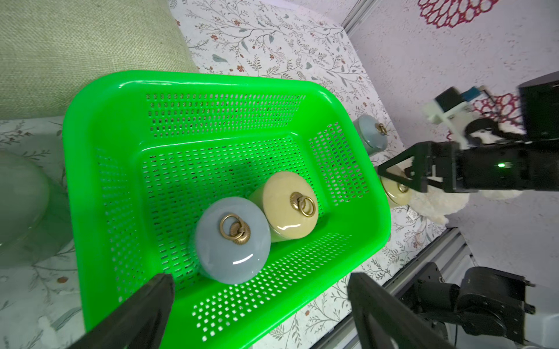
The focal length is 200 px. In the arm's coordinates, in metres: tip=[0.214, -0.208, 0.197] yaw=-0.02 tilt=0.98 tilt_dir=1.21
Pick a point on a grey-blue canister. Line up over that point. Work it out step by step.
Grey-blue canister: pixel (233, 242)
Going straight down, the gripper lands at: (219, 277)
Offset right in the image ≈ 0.008 m
Offset up in the image ≈ 0.028 m
Image right, in the arm's axes = (cos(yaw), sin(yaw)) = (cos(-0.02), sin(-0.02)) = (1.000, -0.020)
Image up, in the arm's axes = (-sin(yaw), cos(yaw)) = (0.020, 1.000)
Move = offset right × image right + offset up × image up = 0.008 × (1.000, -0.020) + 0.028 × (0.020, 1.000) = (0.009, 0.028) m
Target = tip + move = (0.214, -0.208) + (0.009, 0.028) = (0.223, -0.180) m
Length of the move = √(0.009² + 0.028²) = 0.029 m
Lined up before moving (within 0.02 m)? 0.029 ≥ 0.02, so no
